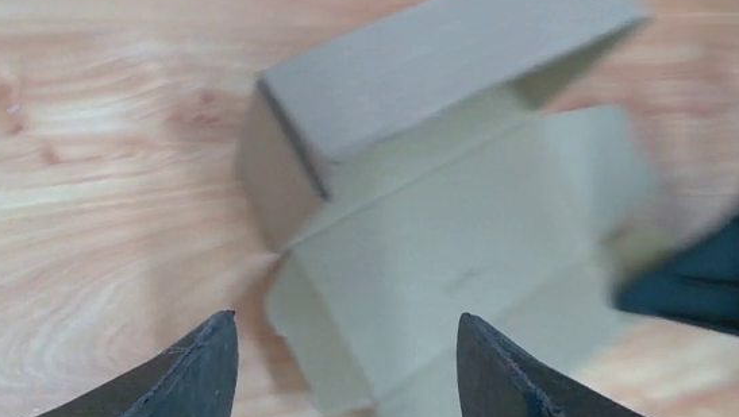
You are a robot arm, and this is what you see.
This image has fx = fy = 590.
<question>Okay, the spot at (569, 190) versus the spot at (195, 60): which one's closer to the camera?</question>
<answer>the spot at (195, 60)</answer>
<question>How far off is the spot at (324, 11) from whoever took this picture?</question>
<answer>329 mm</answer>
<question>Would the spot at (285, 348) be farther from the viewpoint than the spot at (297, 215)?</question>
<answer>yes</answer>
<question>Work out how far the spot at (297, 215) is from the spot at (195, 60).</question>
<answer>111 mm</answer>
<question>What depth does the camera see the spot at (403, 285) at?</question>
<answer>314 mm</answer>
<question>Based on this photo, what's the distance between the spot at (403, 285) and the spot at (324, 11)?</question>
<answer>156 mm</answer>
